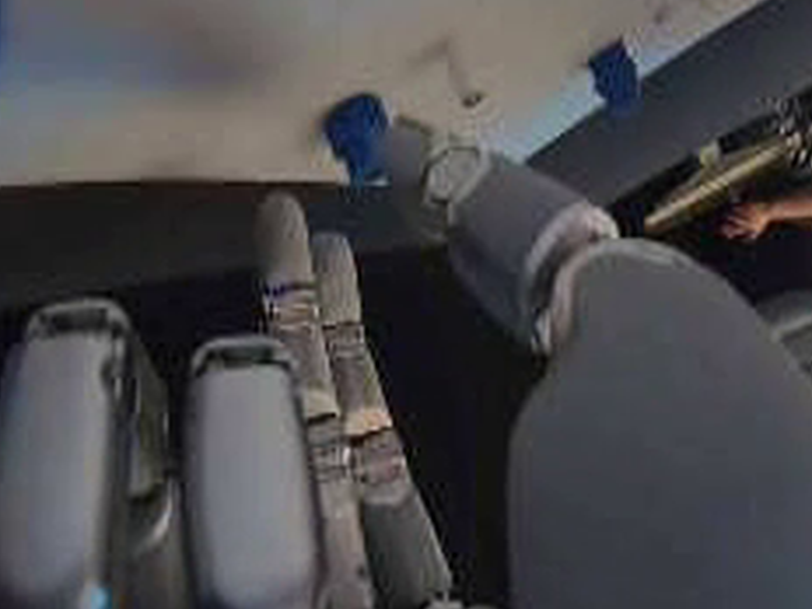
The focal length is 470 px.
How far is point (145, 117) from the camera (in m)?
0.101
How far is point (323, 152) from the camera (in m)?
0.168
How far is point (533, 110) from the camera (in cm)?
22.2
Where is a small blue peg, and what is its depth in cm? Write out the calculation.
Position in the image: (362, 134)
Edge pixels: (334, 155), (391, 122)
Size in the image = √((391 − 334)² + (155 − 122)²) = 66 px
True size ≈ 2.1 cm
Depth = focal length × true size / size in the image = 470 × 2.1 / 66 = 15.0 cm
